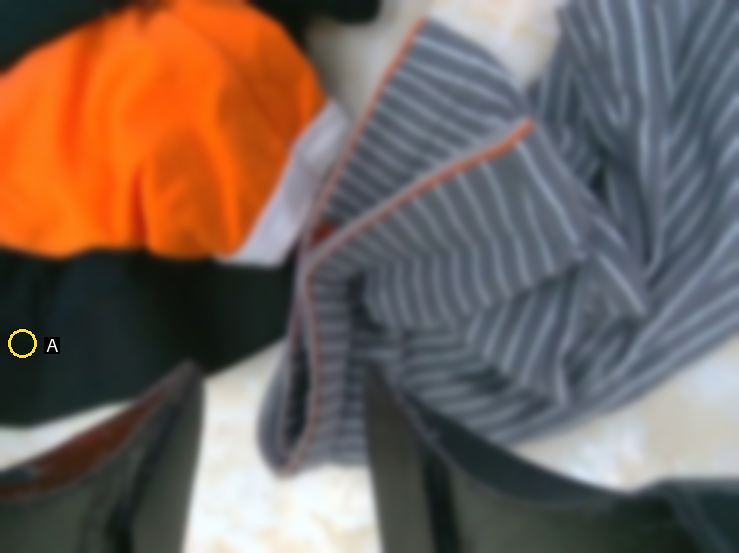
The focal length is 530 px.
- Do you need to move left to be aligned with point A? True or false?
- True.
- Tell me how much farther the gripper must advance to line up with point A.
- 48 mm.
